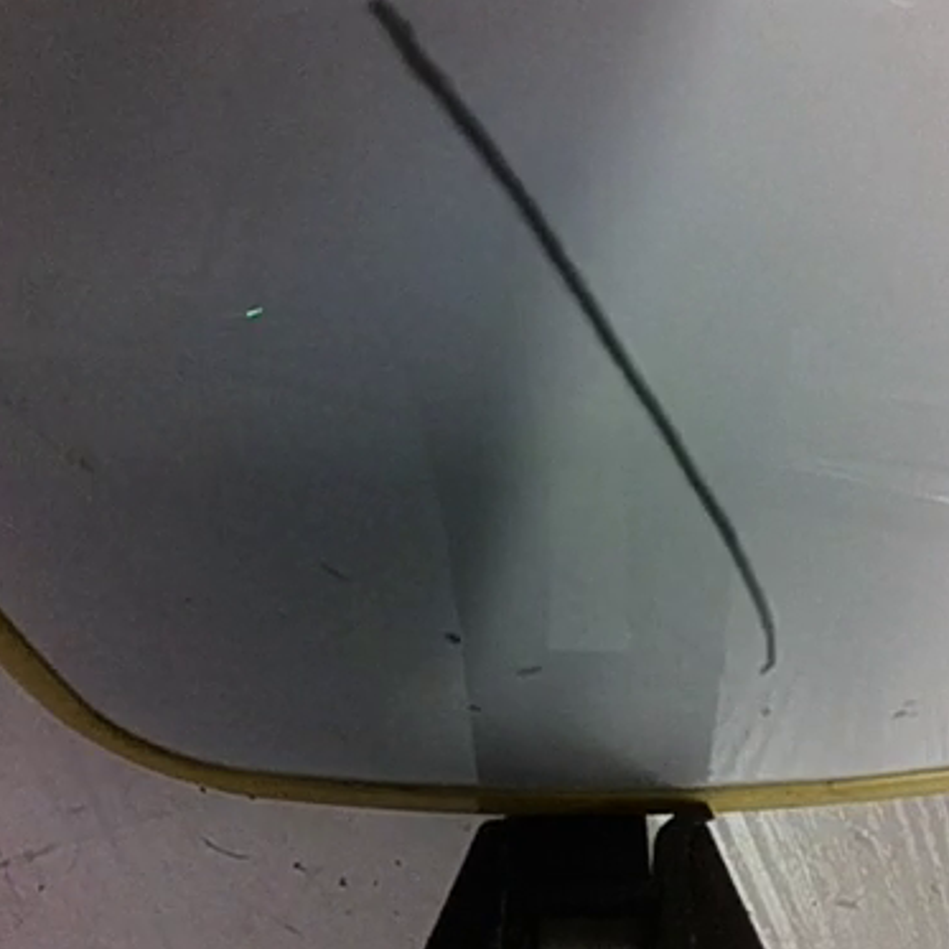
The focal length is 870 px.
Query: 6 centimetres forward along the gripper axis — would that still leave it short of the thin faint stroke located at [395, 24]?
Result: Yes.
Query: Left/right offset of the thin faint stroke located at [395, 24] with respect to the end effector?
Result: Left 3.3 centimetres.
Query: Tell me whether the hand should shift up or down, as the wrist camera sees it, to point at the thin faint stroke located at [395, 24].
Result: Up.
